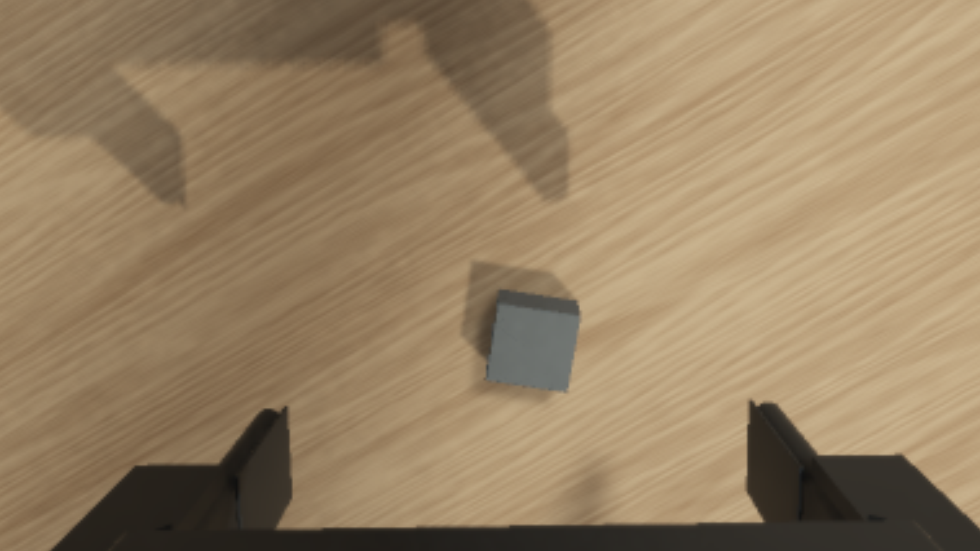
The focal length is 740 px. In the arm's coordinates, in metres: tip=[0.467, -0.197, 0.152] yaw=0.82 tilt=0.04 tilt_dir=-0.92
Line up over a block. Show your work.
Block: pixel (533, 340)
Going straight down, the gripper lands at: (518, 345)
Offset right in the image ~ 0.005 m
Offset up in the image ~ 0.002 m
Image right, in the arm's axes = (cos(yaw), sin(yaw)) = (cos(0.82), sin(0.82)) = (0.682, 0.731)
Image up, in the arm's axes = (-sin(yaw), cos(yaw)) = (-0.731, 0.682)
Move = offset right * image right + offset up * image up = 0.005 * (0.682, 0.731) + 0.002 * (-0.731, 0.682) = (0.002, 0.005) m
Goal = tip + move = (0.467, -0.197) + (0.002, 0.005) = (0.469, -0.192) m
Length of the move = sqrt(0.002**2 + 0.005**2) = 0.005 m
Lined up before moving (within 0.02 m)? 0.005 < 0.02, so yes
